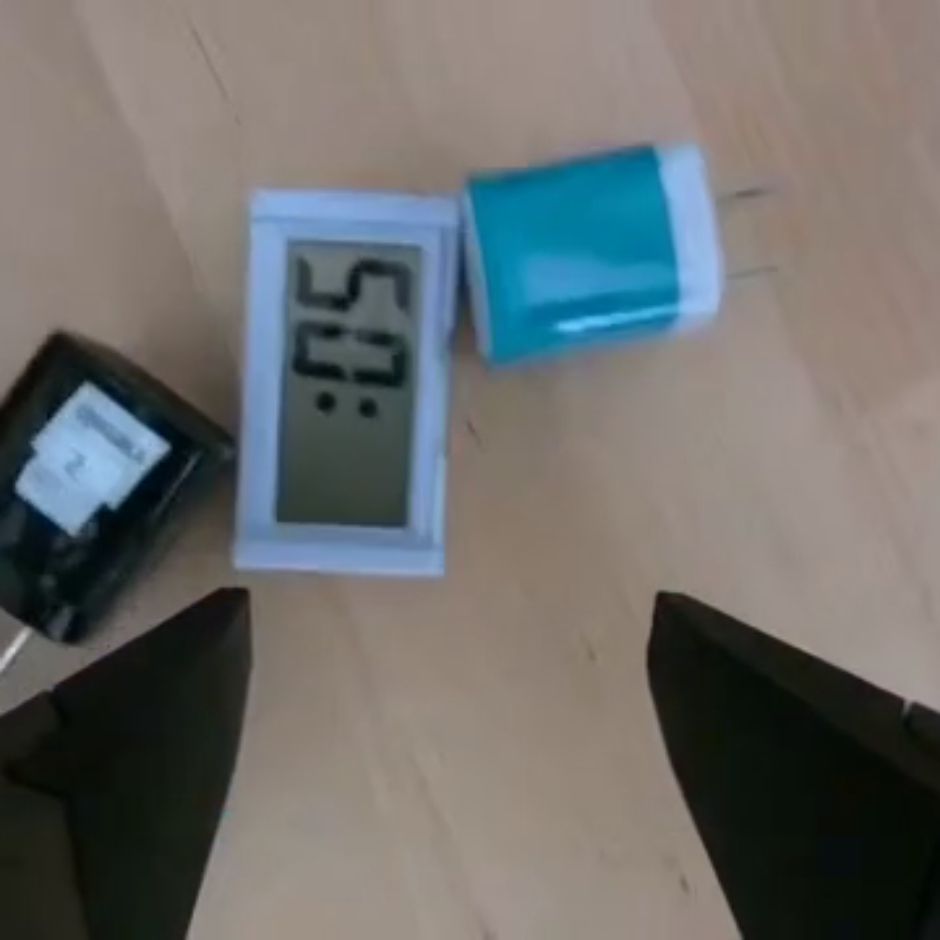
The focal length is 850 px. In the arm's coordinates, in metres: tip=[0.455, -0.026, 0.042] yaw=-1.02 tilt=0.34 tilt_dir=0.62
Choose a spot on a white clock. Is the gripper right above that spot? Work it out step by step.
White clock: pixel (351, 249)
Going straight down, the gripper lands at: (429, 575)
Gap right in the image: about -0.014 m
Gap up in the image: about 0.058 m
Image right, in the arm's axes = (cos(yaw), sin(yaw)) = (cos(-1.02), sin(-1.02)) = (0.523, -0.852)
Image up, in the arm's axes = (-sin(yaw), cos(yaw)) = (0.852, 0.523)
Move = gap right * image right + gap up * image up = -0.014 * (0.523, -0.852) + 0.058 * (0.852, 0.523) = (0.042, 0.042) m
New position = tip + move = (0.455, -0.026) + (0.042, 0.042) = (0.497, 0.016) m
Distance to move = sqrt(0.042^2 + 0.042^2) = 0.059 m
Lined up (within 0.02 m)? 0.059 >= 0.02, so no
